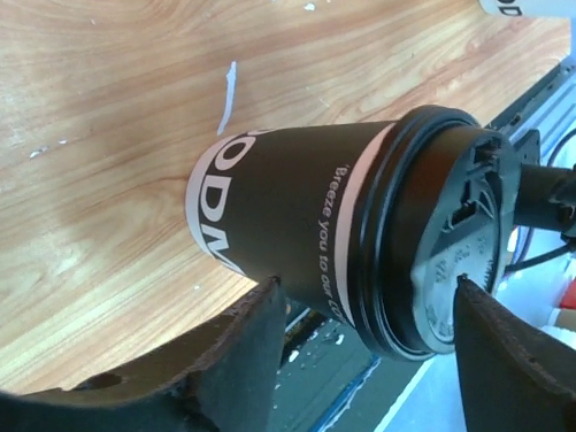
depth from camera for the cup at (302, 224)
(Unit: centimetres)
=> 15.7 cm.
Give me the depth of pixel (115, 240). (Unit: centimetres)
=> 20.4 cm.
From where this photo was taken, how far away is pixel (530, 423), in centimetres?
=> 7.1 cm.
